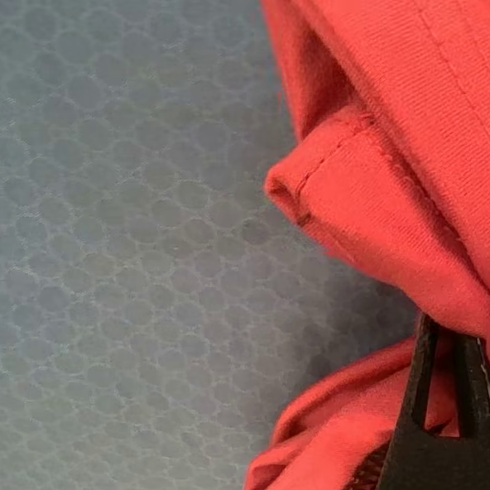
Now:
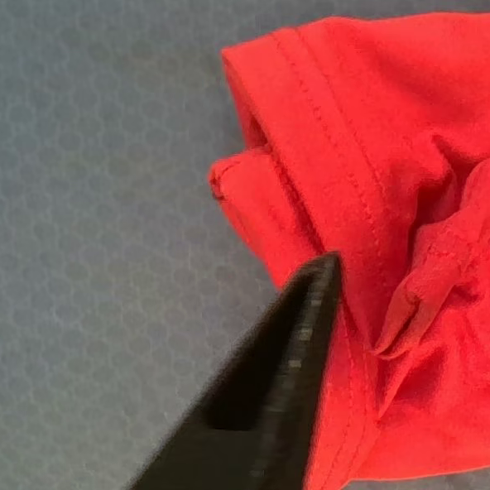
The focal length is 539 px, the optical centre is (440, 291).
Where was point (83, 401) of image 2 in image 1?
[66, 375]
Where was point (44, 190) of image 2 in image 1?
[3, 93]
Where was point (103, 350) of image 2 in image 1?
[91, 316]
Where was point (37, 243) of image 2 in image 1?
out of view
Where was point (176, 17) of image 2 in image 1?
out of view
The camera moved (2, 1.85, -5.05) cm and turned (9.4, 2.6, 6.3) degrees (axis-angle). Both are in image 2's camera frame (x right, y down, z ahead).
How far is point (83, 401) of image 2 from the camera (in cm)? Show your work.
Same point in image 1: (66, 375)
Lens distortion: small
Corrected for the turn = (66, 375) rotated by (-9.4, -2.6, -6.3) degrees = (27, 520)
Shift in y = 520 - 401 = 119 px
Pixels from centre = 520 - 291 = 229 px
Depth = (focal length * move down - pixels from centre * move ahead) / shift = (539 * 1.85 - 229 * (-5.05)) / 119 = (997.15 - (-1156.45)) / 119 = 2153.6 / 119 = 18.1 cm
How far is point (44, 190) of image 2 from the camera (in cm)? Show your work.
Same point in image 1: (3, 93)
Lens distortion: too large to triangulate
Depth by eye ≈ 16.8 cm
